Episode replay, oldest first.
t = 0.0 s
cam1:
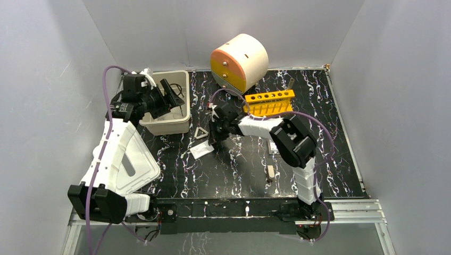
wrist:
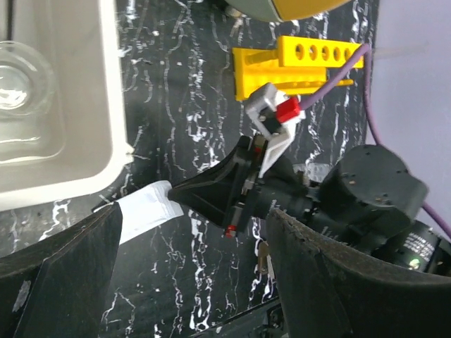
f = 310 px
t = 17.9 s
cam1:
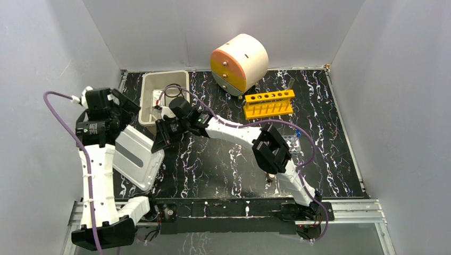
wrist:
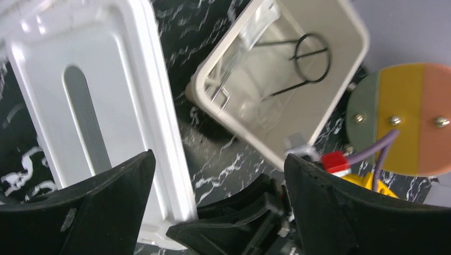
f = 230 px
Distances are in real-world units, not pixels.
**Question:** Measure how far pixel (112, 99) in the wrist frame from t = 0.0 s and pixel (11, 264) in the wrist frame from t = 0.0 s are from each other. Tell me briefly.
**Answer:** Roughly 16 cm.

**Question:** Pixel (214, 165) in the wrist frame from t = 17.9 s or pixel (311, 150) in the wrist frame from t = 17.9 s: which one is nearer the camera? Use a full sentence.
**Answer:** Pixel (311, 150) in the wrist frame from t = 17.9 s is closest.

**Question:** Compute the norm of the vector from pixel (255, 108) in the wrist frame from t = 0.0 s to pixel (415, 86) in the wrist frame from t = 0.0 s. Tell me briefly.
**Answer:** 64 cm or so.

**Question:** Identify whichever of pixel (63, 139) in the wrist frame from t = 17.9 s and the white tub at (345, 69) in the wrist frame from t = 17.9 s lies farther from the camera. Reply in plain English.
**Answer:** The white tub at (345, 69) in the wrist frame from t = 17.9 s, I'd say.

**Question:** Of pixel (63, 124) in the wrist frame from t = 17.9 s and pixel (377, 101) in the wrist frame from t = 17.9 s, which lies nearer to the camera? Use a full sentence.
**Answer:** That would be pixel (63, 124) in the wrist frame from t = 17.9 s.

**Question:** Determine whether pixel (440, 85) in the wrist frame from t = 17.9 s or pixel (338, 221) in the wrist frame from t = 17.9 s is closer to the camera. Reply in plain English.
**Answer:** Should be pixel (338, 221) in the wrist frame from t = 17.9 s.

